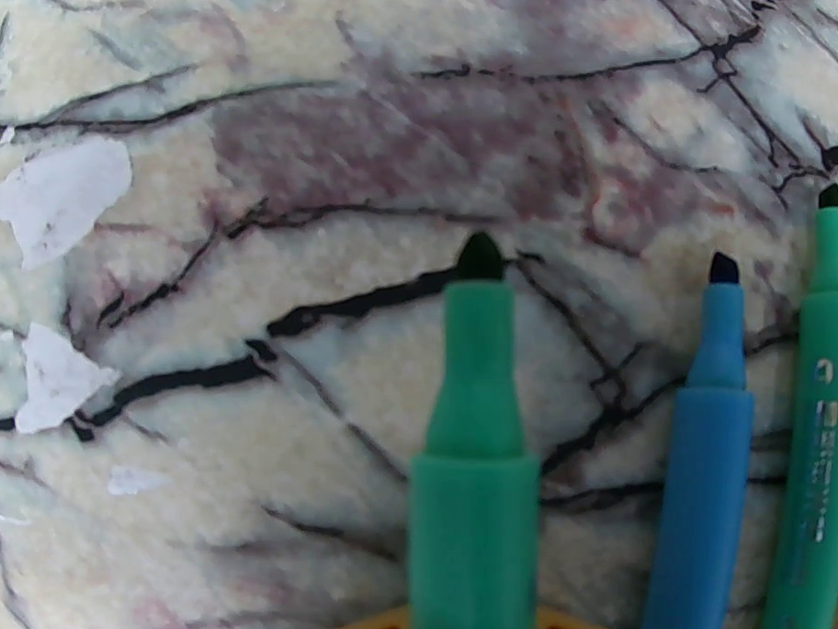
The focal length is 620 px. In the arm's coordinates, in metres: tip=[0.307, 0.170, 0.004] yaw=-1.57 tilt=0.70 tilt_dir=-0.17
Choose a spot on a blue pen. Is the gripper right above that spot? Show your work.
Blue pen: pixel (712, 409)
Spot straight below the gripper: (482, 570)
Gap right in the image ≈ 0.038 m
Gap up in the image ≈ 0.027 m
Image right, in the arm's axes = (cos(yaw), sin(yaw)) = (cos(-1.57), sin(-1.57)) = (0.001, -1.000)
Image up, in the arm's axes = (-sin(yaw), cos(yaw)) = (1.000, 0.001)
Move = gap right × image right + gap up × image up = 0.038 × (0.001, -1.000) + 0.027 × (1.000, 0.001) = (0.027, -0.038) m
Target = tip + move = (0.307, 0.170) + (0.027, -0.038) = (0.334, 0.132) m
Length of the move = √(0.027² + (-0.038)²) = 0.047 m
Lined up (within 0.02 m)? 0.047 ≥ 0.02, so no
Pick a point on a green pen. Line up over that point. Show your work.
Green pen: pixel (475, 477)
Spot straight below the gripper: (482, 570)
Gap right in the image ≈ -0.007 m
Gap up in the image ≈ 0.021 m
Image right, in the arm's axes = (cos(yaw), sin(yaw)) = (cos(-1.57), sin(-1.57)) = (0.001, -1.000)
Image up, in the arm's axes = (-sin(yaw), cos(yaw)) = (1.000, 0.001)
Move = gap right × image right + gap up × image up = -0.007 × (0.001, -1.000) + 0.021 × (1.000, 0.001) = (0.021, 0.007) m
Target = tip + move = (0.307, 0.170) + (0.021, 0.007) = (0.328, 0.177) m
Length of the move = √(0.021² + 0.007²) = 0.022 m
Lined up already (within 0.02 m)? 0.022 ≥ 0.02, so no
